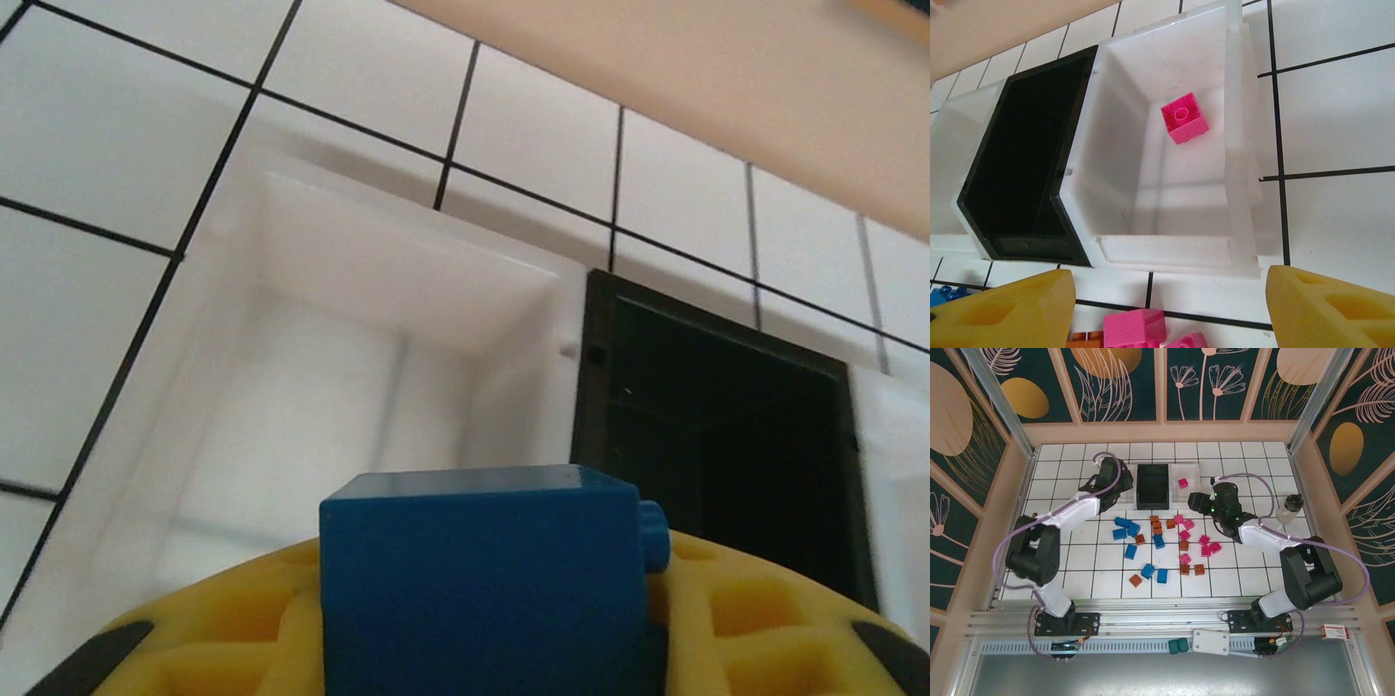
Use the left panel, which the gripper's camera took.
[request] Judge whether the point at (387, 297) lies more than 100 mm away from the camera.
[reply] Yes.
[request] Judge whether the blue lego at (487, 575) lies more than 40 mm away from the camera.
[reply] Yes.
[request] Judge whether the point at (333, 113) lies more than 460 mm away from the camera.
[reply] No.
